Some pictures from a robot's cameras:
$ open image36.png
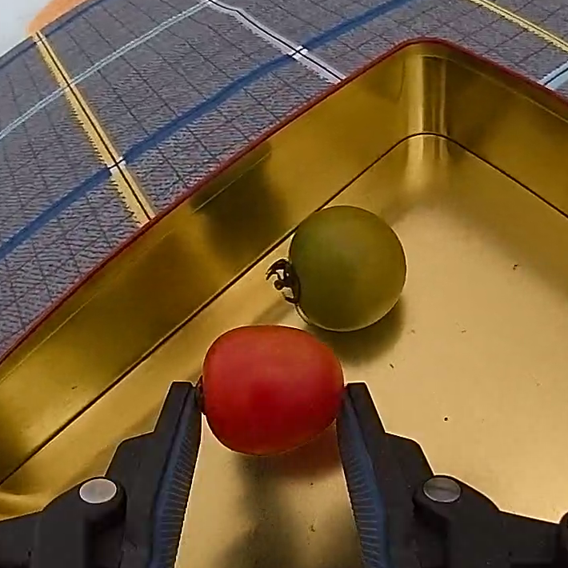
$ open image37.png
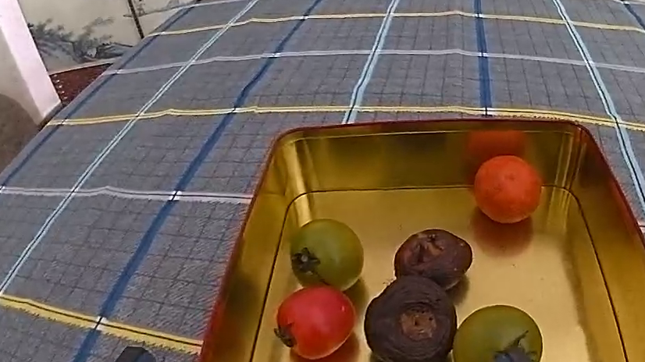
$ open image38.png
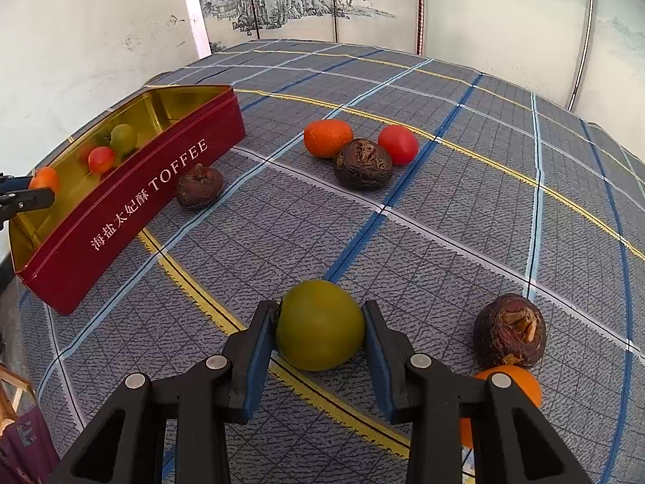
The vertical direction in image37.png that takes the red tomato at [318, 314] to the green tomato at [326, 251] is up.
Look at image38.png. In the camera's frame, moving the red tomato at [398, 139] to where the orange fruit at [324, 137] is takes 2 inches to the left, 0 inches up and 0 inches forward.
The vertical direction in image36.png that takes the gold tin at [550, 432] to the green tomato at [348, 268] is up.
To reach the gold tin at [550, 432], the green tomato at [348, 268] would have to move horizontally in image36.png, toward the right.
